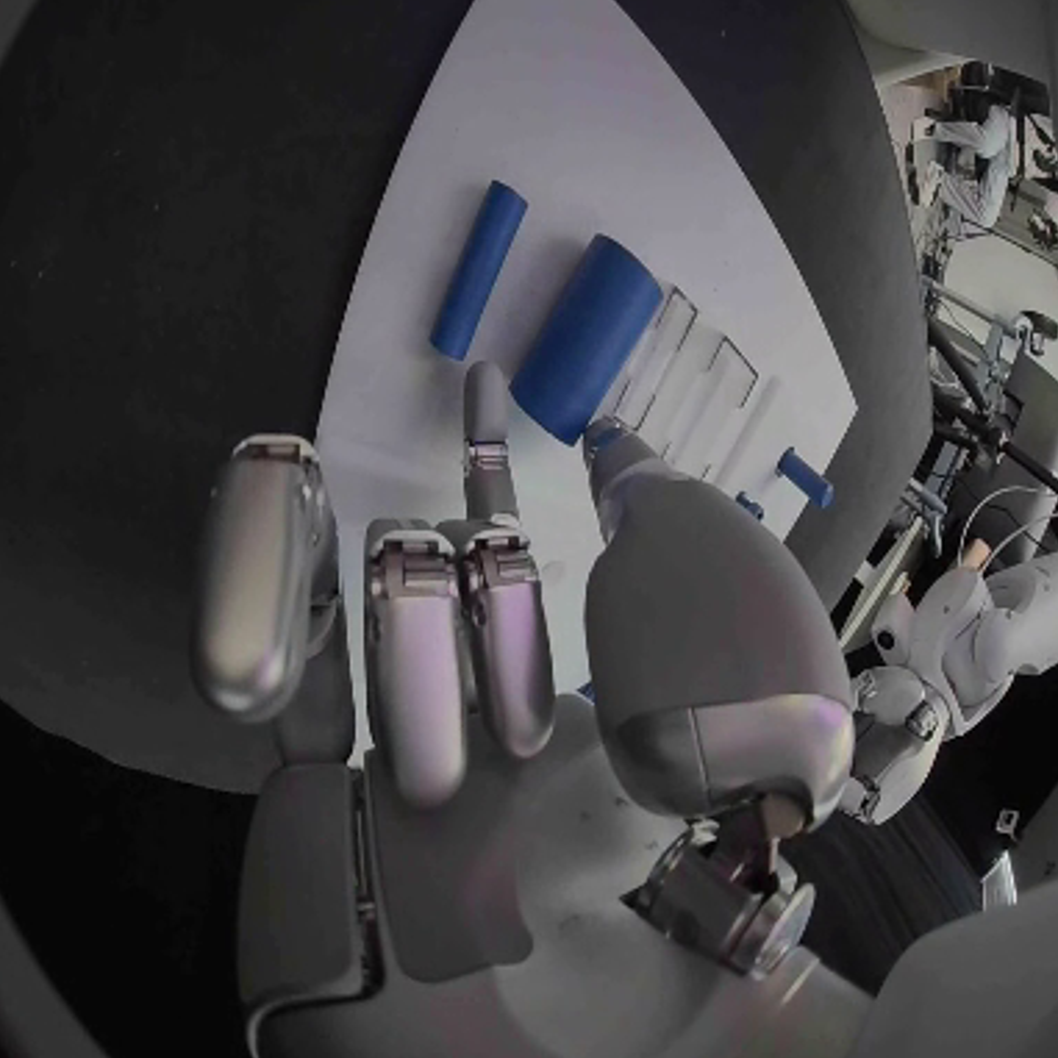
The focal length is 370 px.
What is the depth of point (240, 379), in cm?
11.3
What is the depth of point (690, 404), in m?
0.174
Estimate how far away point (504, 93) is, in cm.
10.2
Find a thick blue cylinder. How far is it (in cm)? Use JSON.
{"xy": [584, 340], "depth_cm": 12.8}
